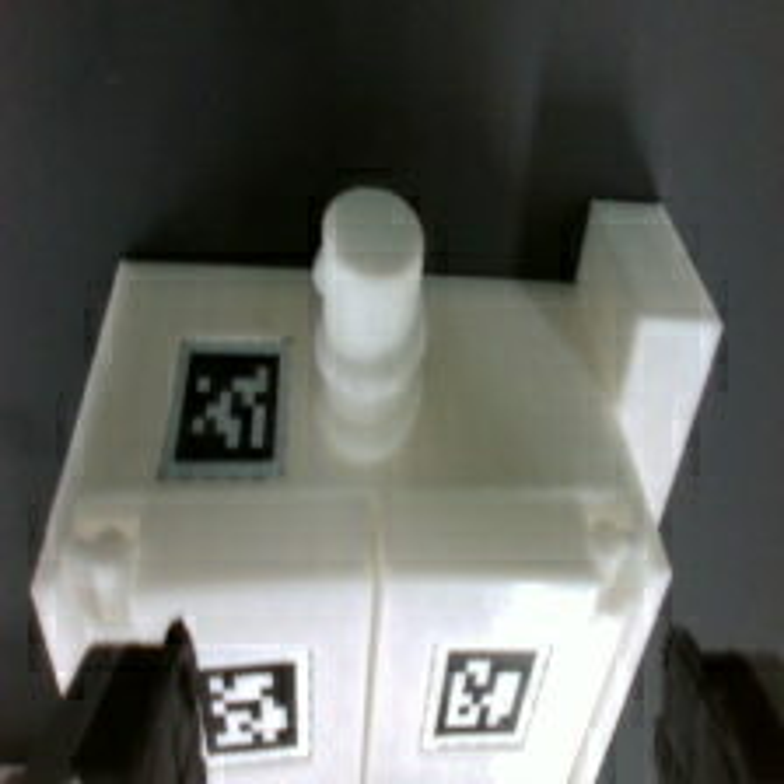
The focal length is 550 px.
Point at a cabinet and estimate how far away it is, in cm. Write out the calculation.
Position in the image: (491, 439)
Edges: (63, 474), (664, 506)
Size in the image = √((664 - 63)² + (506 - 474)²) = 602 px
Real size ≈ 14.2 cm
Distance from the camera = focal length × real size / size in the image = 550 × 14.2 / 602 = 13.0 cm
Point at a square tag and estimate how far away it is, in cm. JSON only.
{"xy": [229, 397], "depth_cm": 12.1}
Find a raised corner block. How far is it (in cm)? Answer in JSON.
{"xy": [642, 264], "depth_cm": 13.5}
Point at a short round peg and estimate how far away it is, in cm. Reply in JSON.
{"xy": [369, 288], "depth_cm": 10.3}
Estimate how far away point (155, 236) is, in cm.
13.8
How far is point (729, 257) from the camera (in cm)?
15.9
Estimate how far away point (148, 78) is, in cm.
12.4
